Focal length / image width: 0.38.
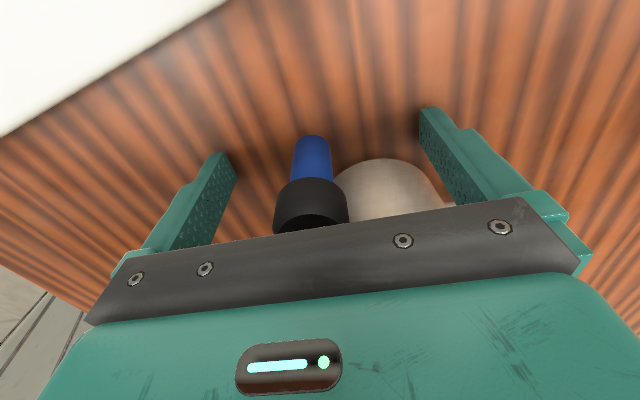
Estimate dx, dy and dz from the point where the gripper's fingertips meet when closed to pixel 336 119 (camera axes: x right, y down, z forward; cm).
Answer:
(0.9, -1.3, -0.9)

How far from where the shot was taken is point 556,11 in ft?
0.364

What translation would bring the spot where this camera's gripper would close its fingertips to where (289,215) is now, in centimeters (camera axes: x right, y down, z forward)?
(-1.1, 3.7, -5.3)

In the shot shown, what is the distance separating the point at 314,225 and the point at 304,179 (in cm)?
2.0

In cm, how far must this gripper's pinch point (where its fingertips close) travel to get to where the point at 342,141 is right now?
1.3

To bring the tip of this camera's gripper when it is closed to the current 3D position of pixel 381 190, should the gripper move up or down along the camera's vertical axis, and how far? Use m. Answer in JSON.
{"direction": "down", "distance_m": 0.026}

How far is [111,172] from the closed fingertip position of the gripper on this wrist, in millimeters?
132

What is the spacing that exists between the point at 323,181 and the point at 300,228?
0.86 inches

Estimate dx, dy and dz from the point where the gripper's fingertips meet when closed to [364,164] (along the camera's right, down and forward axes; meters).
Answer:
(0.026, 0.010, 0.002)

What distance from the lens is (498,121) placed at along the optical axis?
14.3 centimetres

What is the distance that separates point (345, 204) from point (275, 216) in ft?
0.095

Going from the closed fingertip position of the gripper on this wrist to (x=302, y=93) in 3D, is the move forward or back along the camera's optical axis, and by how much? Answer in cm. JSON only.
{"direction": "back", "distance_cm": 1.8}

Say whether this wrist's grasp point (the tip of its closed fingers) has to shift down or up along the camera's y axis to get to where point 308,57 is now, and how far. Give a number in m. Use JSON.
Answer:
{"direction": "up", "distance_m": 0.036}

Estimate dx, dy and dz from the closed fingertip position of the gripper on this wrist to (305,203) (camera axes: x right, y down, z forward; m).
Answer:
(-0.005, 0.032, -0.054)

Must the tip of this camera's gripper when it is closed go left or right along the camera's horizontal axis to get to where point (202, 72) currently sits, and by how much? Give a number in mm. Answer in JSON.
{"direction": "left", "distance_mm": 57}

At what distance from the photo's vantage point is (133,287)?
0.068 meters

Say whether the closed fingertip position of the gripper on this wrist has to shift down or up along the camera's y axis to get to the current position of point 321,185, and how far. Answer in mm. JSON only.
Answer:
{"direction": "down", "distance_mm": 25}

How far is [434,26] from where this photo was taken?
114 mm

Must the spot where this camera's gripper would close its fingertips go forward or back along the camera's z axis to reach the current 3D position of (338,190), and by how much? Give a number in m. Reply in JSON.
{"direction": "back", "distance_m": 0.042}

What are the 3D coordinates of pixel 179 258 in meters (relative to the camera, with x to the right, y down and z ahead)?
(-0.039, 0.016, 0.072)
